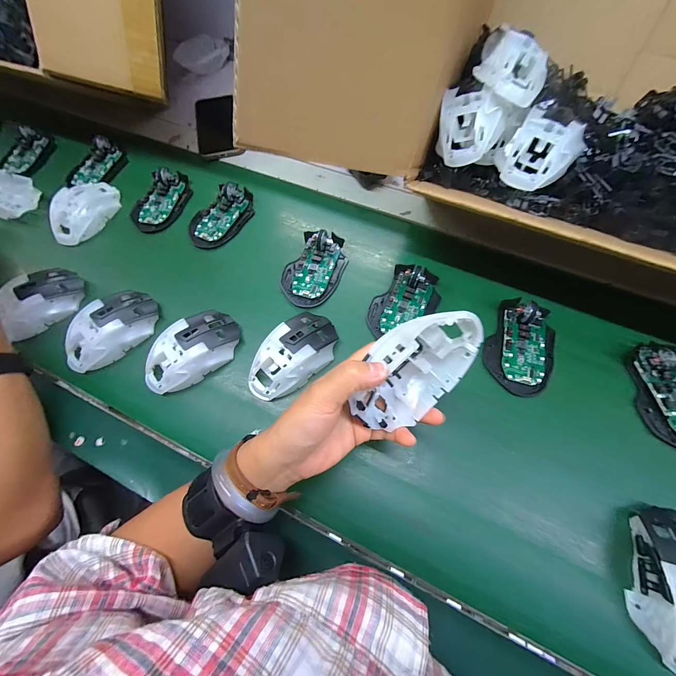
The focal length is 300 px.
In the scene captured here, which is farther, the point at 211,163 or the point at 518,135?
the point at 211,163

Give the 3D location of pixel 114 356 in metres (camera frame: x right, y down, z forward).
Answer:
(-0.264, 0.022, 0.356)

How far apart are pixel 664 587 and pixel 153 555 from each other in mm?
396

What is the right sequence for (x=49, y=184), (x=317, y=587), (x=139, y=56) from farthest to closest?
(x=49, y=184) > (x=139, y=56) > (x=317, y=587)

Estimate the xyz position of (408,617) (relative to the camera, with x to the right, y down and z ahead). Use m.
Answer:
(0.043, 0.171, 0.185)

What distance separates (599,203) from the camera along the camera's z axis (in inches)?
12.28

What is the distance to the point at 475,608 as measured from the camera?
10.50 inches

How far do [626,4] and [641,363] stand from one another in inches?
15.72

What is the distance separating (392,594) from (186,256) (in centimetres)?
44.3

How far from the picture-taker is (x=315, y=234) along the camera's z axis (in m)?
0.403

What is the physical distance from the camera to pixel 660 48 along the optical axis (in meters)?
0.340

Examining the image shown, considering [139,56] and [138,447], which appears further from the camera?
[139,56]

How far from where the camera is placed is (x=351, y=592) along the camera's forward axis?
0.603ft

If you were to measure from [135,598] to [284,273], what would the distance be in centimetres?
33.4

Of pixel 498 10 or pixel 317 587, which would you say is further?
pixel 498 10

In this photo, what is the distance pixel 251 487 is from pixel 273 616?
0.082 meters

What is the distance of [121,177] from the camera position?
0.481m

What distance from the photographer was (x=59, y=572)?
0.201 metres

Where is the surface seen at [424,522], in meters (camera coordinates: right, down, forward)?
(0.084, 0.180, 0.293)

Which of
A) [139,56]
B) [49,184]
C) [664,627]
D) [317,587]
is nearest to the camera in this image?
[317,587]

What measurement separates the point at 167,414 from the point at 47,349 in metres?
0.181

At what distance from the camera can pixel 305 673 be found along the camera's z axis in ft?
0.478

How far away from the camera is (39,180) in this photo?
0.454 meters
